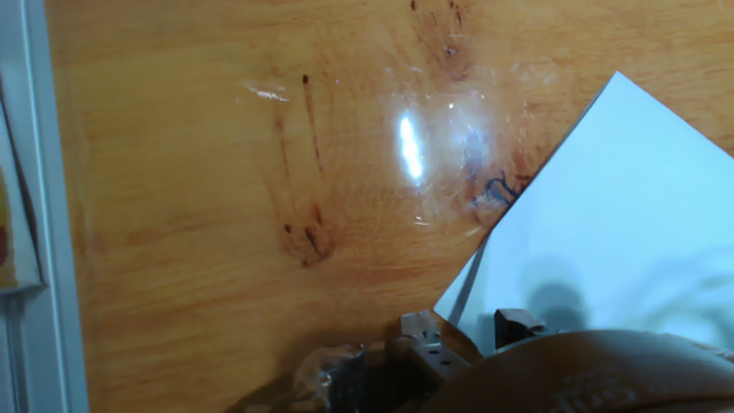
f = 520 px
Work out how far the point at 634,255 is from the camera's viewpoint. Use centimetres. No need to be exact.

25 cm.

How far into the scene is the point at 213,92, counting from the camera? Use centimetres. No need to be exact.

26 cm.

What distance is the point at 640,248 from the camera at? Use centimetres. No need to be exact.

25 cm.

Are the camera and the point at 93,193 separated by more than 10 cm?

Yes.

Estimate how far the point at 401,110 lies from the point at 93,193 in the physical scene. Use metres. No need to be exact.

0.16 m.

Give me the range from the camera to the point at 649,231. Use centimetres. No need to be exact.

25 cm.

